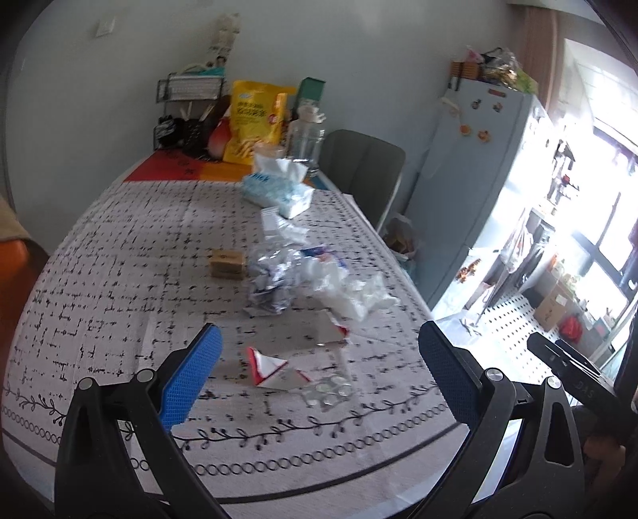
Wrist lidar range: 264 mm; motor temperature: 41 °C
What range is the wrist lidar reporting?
264 mm

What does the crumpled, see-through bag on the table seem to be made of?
Thin clear plastic

depth of the spot at pixel x=269, y=280
Answer in mm. Digits only.
267

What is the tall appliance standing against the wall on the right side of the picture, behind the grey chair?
It is a fridge with a few magnets on its door.

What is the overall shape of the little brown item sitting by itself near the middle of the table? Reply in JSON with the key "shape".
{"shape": "rectangular box"}

Taking depth into account, what's the distance between the pill blister at pixel x=329, y=393 and the red-and-white torn wrapper at pixel x=271, y=369, in mm? Digits only.
67

